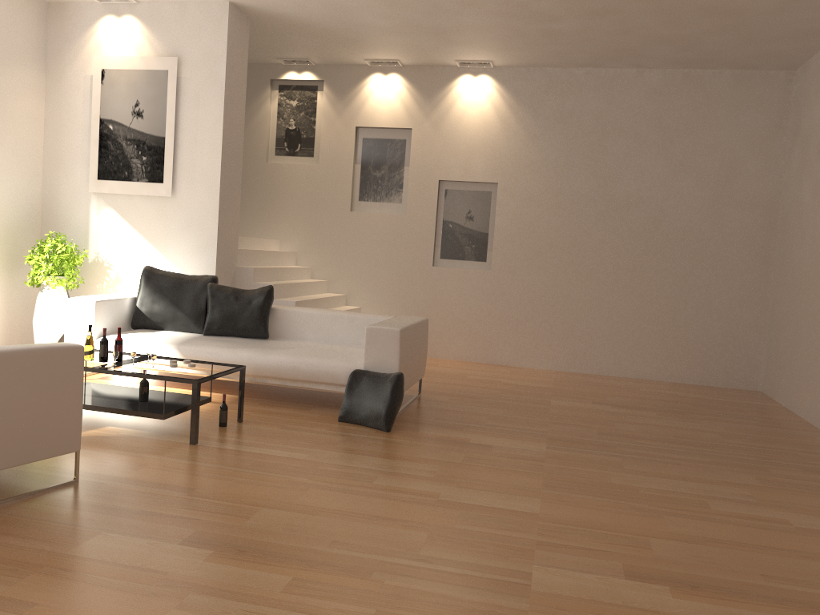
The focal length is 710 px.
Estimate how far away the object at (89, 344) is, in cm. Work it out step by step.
Opposite edges: (89, 325), (89, 360)
True size ≈ 25.3 cm
Size in pixels = 360 − 325 = 35 px
Depth = focal length × true size / size in pixels = 710 × 25.3 / 35 = 513.2 cm
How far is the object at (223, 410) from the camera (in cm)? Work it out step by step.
Opposite edges: (224, 394), (223, 427)
True size ≈ 23.9 cm
Size in pixels = √((224 − 223)² + (427 − 394)²) = 33 px
Depth = focal length × true size / size in pixels = 710 × 23.9 / 33 = 514.2 cm
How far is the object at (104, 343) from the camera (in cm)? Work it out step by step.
Opposite edges: (104, 327), (103, 362)
True size ≈ 24.5 cm
Size in pixels = √((104 − 103)² + (362 − 327)²) = 35 px
Depth = focal length × true size / size in pixels = 710 × 24.5 / 35 = 497.0 cm
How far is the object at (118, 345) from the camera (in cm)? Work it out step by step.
Opposite edges: (118, 327), (118, 364)
True size ≈ 26.4 cm
Size in pixels = 364 − 327 = 37 px
Depth = focal length × true size / size in pixels = 710 × 26.4 / 37 = 506.6 cm
